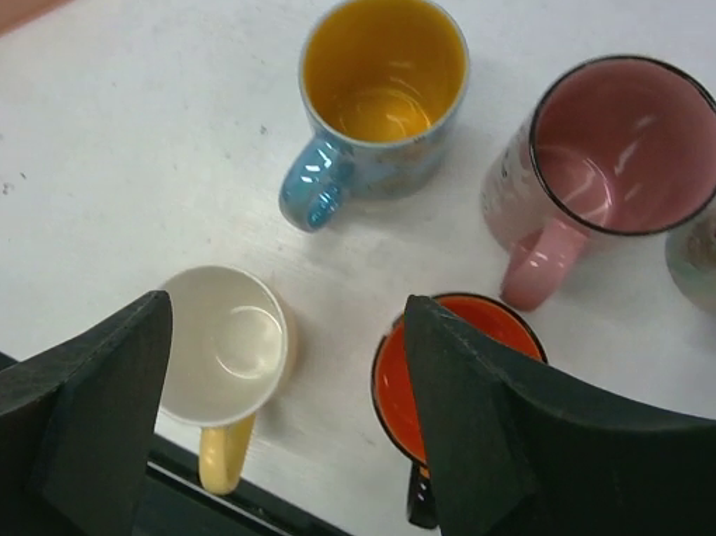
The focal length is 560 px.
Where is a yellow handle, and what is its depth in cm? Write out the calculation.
Location: (223, 445)
Edges: (211, 493), (228, 425)
Size in the image = sqrt((228 - 211)**2 + (493 - 425)**2) = 70 px
Actual size ~ 3.4 cm
Depth = focal length * actual size / size in the image = 560 * 3.4 / 70 = 27.2 cm
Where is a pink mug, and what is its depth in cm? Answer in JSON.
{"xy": [617, 157], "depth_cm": 32.7}
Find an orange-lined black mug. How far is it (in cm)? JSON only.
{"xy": [492, 316], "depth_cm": 27.7}
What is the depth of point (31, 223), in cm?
40.6
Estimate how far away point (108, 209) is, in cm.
40.0
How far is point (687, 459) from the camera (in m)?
0.046
